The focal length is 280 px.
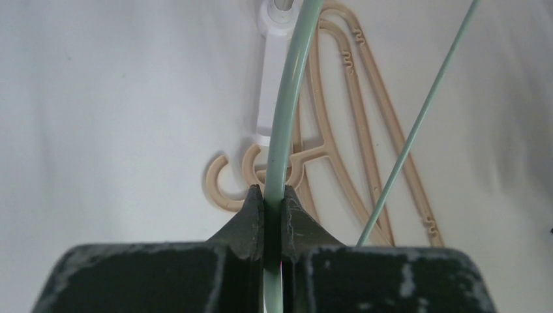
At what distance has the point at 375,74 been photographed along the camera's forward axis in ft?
1.34

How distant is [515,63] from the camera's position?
445 mm

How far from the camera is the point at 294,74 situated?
0.365 ft

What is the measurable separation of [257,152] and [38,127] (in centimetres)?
27.4

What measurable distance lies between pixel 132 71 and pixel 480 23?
1.761 feet

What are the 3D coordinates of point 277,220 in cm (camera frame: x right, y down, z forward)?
(0.0, 2.1, 9.4)

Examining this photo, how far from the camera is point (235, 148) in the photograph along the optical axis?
36.9 centimetres

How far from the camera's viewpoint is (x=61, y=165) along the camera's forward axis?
0.34 m

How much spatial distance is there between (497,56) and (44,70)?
25.93 inches

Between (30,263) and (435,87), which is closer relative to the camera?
(30,263)

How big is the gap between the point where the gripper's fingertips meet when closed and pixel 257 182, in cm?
20.9

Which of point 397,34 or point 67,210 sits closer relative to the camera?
point 67,210

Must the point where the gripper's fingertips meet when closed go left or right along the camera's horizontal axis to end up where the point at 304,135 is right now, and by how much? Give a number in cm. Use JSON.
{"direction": "right", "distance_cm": 3.8}

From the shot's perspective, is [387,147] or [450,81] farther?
[450,81]

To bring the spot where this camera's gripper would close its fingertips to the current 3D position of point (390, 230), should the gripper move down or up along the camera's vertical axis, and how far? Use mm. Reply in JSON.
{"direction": "down", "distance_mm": 80}

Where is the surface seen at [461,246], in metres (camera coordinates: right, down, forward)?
(0.255, 0.123, 0.386)

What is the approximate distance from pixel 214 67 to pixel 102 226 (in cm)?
24.6

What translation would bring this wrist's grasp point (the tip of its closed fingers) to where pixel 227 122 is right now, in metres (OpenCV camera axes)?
(-0.065, -0.064, 0.224)

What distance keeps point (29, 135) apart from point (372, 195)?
443mm

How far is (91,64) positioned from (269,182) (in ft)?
1.22

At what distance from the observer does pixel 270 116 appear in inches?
14.46

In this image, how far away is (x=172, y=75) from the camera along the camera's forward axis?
0.38m

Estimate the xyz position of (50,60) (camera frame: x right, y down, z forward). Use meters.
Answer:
(-0.295, -0.125, 0.360)

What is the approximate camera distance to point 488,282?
0.38 metres

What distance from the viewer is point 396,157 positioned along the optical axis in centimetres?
39.5
